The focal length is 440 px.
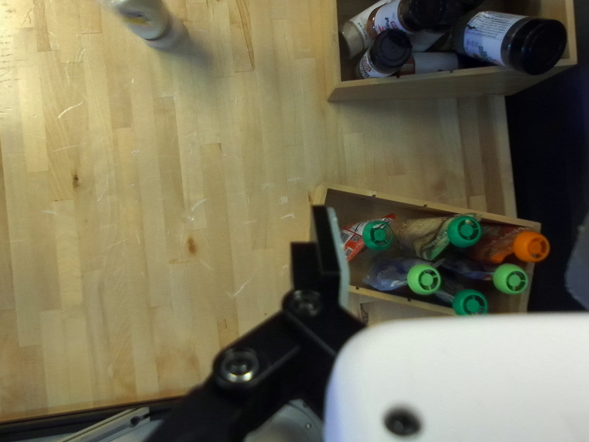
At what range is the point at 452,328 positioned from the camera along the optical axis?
0.092m

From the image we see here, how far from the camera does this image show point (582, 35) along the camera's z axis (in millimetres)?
696

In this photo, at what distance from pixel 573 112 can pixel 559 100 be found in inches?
1.51

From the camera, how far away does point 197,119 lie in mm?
587

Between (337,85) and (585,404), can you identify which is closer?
(585,404)

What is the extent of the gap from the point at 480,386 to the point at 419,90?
0.564 m

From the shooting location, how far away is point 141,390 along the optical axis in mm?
578

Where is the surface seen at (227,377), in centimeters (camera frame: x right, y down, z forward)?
(-1.5, 3.6, 10.1)

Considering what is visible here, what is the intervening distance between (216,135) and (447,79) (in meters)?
0.303

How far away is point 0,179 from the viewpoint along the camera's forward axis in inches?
21.90

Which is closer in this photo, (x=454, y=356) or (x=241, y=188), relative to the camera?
(x=454, y=356)

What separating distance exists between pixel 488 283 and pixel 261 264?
1.002 feet

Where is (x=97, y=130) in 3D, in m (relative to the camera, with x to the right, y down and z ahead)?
(-0.261, -0.120, 0.571)

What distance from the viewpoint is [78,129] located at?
1.864 ft

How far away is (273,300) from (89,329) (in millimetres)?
245

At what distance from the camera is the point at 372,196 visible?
22.77 inches

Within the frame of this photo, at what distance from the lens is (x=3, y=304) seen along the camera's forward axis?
0.557 m

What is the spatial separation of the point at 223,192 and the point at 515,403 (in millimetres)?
540

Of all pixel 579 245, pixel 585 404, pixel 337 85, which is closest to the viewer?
pixel 585 404

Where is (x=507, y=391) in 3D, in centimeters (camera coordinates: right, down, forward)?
(3.5, 2.8, 7.4)

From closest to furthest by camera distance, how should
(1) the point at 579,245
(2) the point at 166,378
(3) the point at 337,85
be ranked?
(1) the point at 579,245 < (3) the point at 337,85 < (2) the point at 166,378

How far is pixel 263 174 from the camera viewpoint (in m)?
0.597
